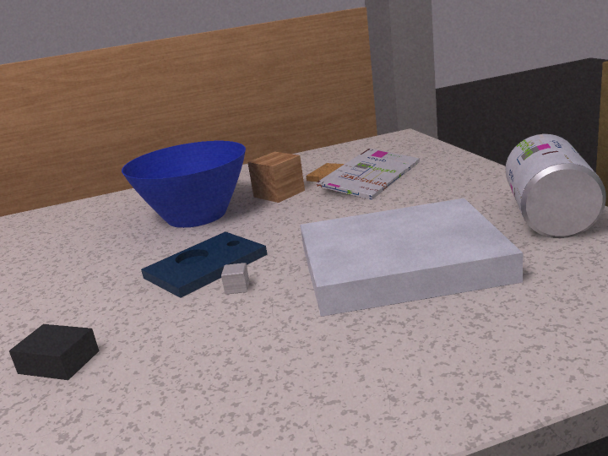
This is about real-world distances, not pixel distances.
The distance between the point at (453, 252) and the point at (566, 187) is 5.2 inches.
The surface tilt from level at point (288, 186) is 90 deg.
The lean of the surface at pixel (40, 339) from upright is 90 deg.
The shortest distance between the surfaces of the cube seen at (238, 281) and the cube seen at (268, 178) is 8.2 inches.
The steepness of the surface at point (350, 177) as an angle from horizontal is 9 deg.
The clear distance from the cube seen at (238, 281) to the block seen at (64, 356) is 4.7 inches.
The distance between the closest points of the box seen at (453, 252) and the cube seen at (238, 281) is 2.3 inches.
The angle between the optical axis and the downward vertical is 67 deg.
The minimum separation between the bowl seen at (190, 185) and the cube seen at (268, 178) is 0.7 inches.
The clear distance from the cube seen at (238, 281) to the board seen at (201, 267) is 0.7 inches.
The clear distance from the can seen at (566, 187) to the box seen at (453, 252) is 1.3 inches.
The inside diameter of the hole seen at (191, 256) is 1.3 inches.
